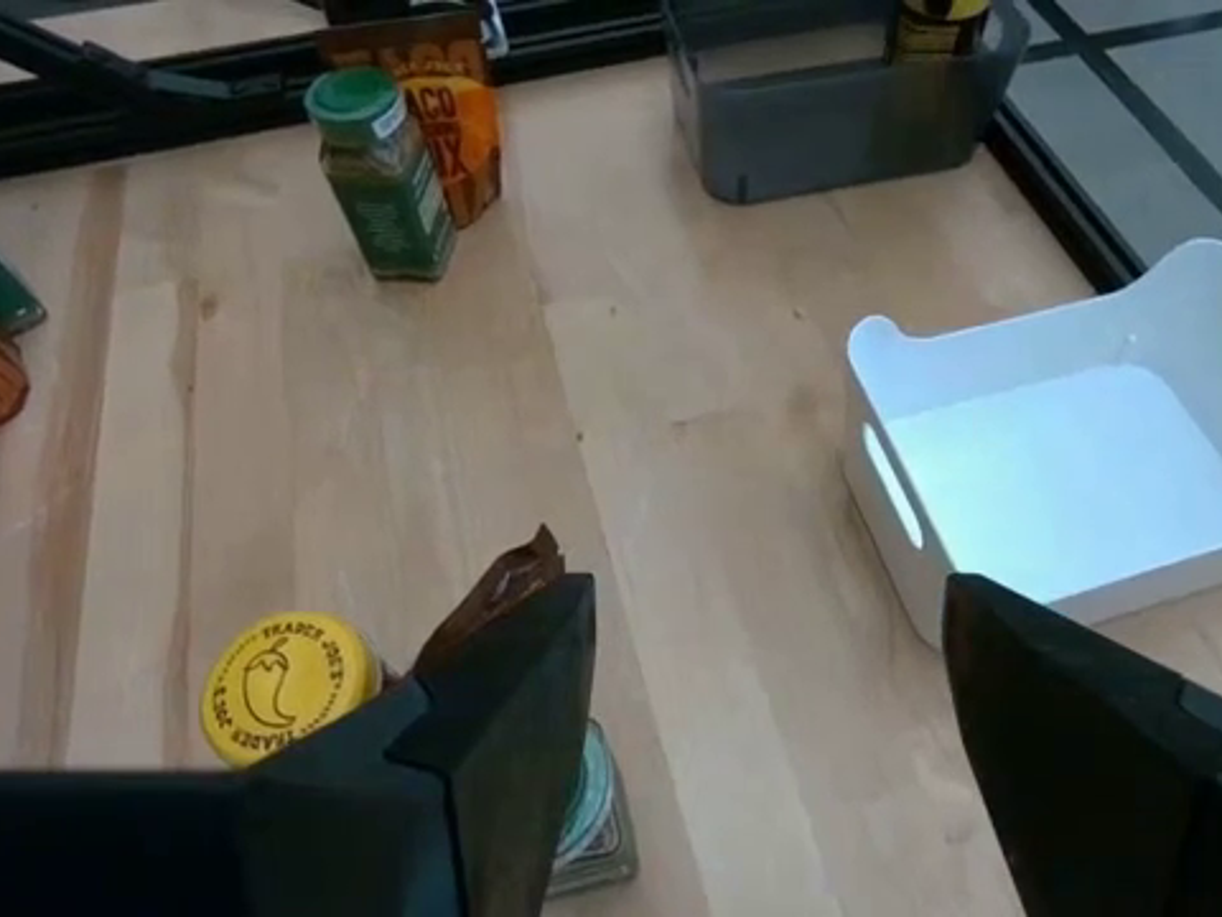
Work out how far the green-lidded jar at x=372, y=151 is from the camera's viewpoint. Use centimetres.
roughly 40 centimetres
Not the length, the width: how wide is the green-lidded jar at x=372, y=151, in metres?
roughly 0.05 metres
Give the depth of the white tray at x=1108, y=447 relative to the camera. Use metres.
roughly 0.40 metres
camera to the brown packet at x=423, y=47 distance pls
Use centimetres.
roughly 41 centimetres
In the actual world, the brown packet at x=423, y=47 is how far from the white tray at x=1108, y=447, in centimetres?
roughly 39 centimetres
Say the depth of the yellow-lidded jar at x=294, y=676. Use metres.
roughly 0.24 metres
